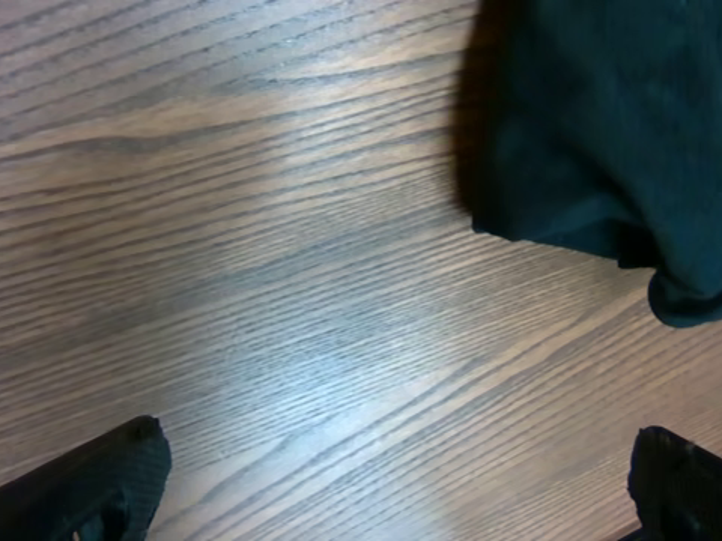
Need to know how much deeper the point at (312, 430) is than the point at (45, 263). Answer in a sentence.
The point at (312, 430) sits 54 mm further back.
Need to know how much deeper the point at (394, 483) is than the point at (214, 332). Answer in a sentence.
The point at (394, 483) sits 53 mm further back.
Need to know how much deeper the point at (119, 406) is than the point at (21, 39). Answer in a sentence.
The point at (119, 406) sits 50 mm further back.
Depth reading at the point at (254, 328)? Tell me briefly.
227 mm from the camera.
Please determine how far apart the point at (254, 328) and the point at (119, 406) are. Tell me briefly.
Around 67 mm, point to point.
